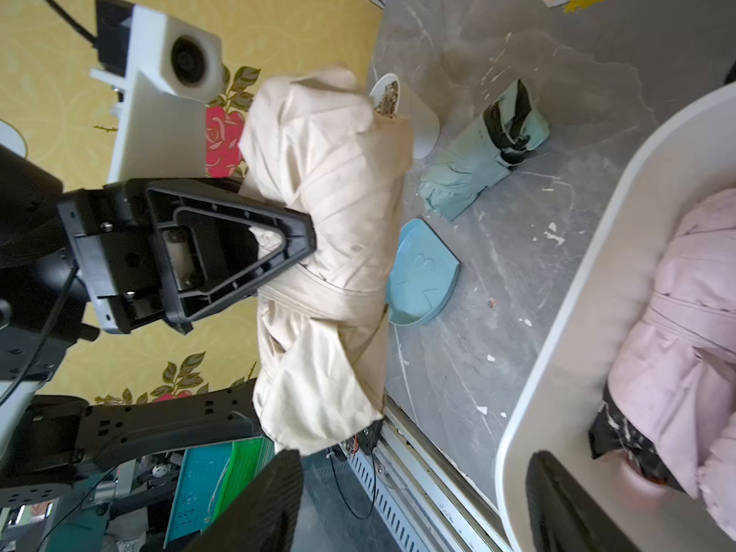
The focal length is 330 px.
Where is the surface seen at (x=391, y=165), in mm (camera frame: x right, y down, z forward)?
(10, -42, 135)

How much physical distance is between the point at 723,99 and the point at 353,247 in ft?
0.548

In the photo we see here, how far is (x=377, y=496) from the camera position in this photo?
76mm

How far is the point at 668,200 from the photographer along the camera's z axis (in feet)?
0.507

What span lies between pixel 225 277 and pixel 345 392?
0.288ft

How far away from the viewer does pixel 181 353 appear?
0.733 metres

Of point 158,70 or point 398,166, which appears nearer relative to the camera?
point 398,166

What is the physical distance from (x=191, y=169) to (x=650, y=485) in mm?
328

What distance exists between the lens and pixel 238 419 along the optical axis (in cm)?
45.8

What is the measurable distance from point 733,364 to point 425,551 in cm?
38.0

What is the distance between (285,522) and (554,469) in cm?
6.8

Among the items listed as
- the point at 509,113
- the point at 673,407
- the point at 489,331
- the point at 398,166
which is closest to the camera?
the point at 398,166

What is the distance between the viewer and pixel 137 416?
43.9 cm

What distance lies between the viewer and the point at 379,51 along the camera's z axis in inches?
26.08

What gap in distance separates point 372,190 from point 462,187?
0.278 m

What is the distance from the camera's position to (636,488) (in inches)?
7.48

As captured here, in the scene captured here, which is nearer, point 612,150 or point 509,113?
point 612,150

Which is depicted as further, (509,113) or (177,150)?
(509,113)

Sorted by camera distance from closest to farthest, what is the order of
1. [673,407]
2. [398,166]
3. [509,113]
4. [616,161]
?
[398,166] < [673,407] < [616,161] < [509,113]

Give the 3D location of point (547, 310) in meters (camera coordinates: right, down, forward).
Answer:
(0.180, 0.032, 0.309)

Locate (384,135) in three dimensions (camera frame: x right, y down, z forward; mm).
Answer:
(7, -51, 128)

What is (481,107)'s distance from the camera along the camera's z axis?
41.7 cm

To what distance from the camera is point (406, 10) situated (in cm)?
59.6
